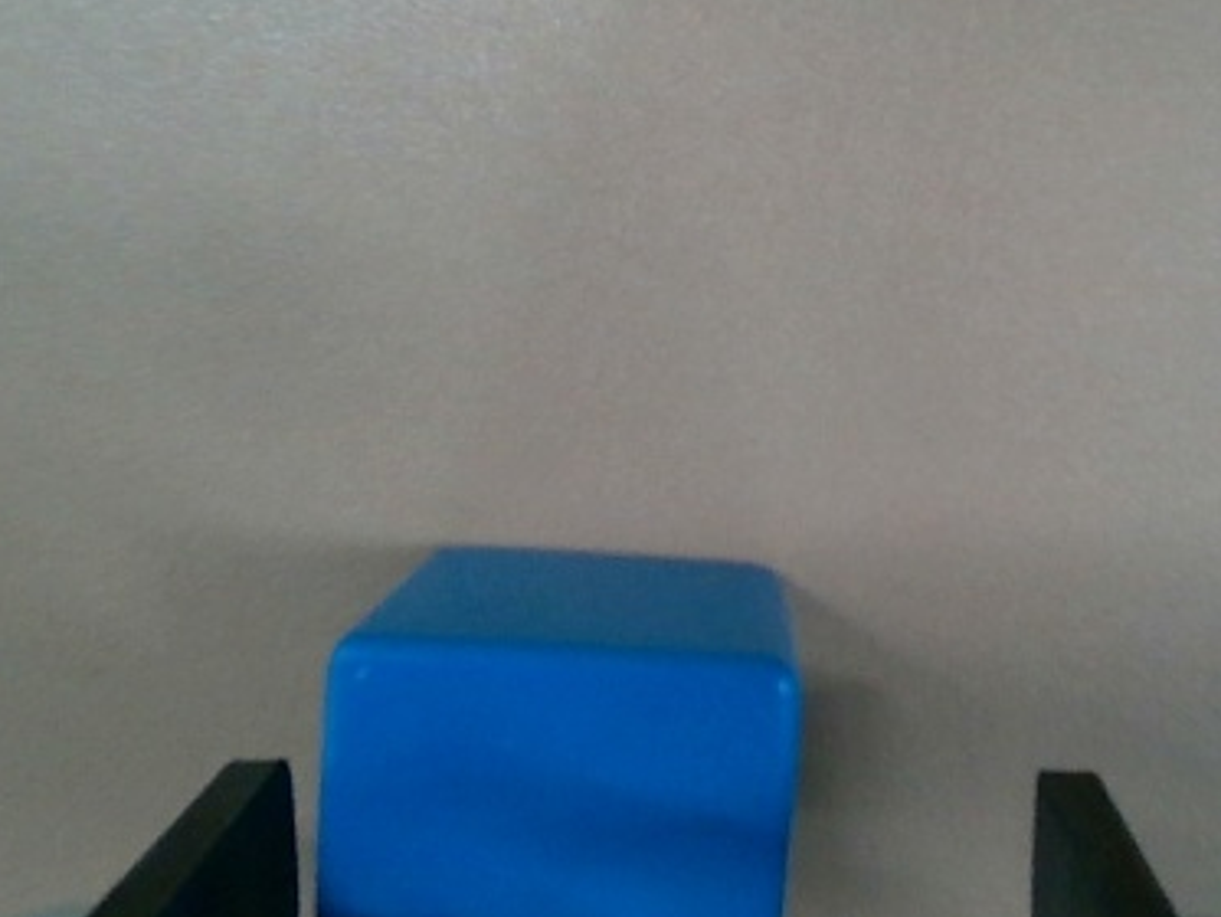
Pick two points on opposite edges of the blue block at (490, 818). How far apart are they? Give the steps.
Physical size ≈ 4.9 cm
Edge pixels: (323, 809), (788, 835)
Size in the image = √((788 - 323)² + (835 - 809)²) = 466 px
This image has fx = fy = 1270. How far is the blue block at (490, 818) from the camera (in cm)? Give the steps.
Distance from the camera = focal length × physical size / size in the image = 1270 × 4.9 / 466 = 13.4 cm
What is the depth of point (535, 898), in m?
0.133
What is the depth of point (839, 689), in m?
0.179
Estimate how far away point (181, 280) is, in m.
0.175
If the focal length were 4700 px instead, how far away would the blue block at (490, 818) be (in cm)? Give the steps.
Distance from the camera = focal length × physical size / size in the image = 4700 × 4.9 / 466 = 49.4 cm
